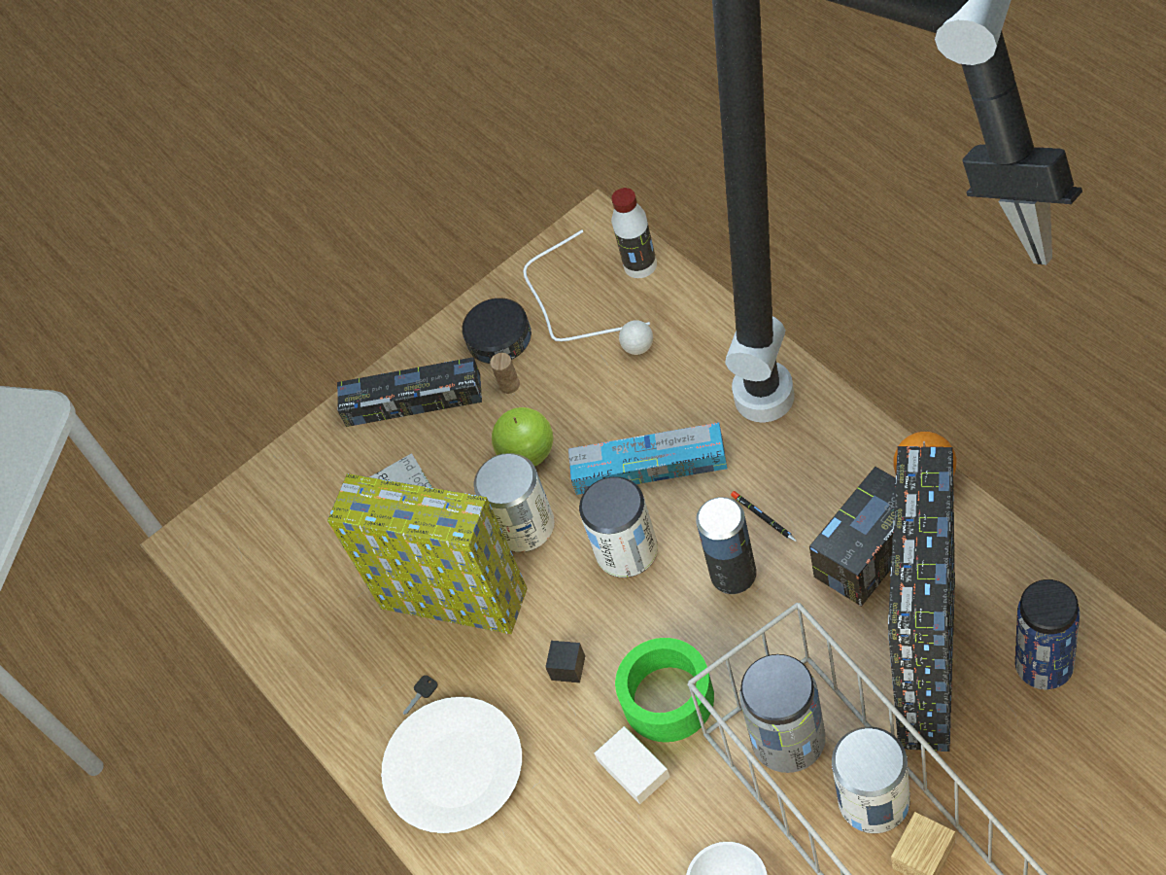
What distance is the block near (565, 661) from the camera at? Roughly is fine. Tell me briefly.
The camera is 192 centimetres from the block near (565, 661).

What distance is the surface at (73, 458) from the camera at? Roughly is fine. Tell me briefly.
The camera is 309 centimetres from the surface at (73, 458).

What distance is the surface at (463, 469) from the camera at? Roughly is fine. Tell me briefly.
The camera is 213 centimetres from the surface at (463, 469).

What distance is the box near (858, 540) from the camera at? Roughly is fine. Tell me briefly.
The camera is 189 centimetres from the box near (858, 540).

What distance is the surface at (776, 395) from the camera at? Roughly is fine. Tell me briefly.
The camera is 206 centimetres from the surface at (776, 395).

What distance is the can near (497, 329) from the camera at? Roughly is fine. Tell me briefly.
The camera is 219 centimetres from the can near (497, 329).

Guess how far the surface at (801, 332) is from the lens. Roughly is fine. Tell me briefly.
Depth: 294 centimetres.

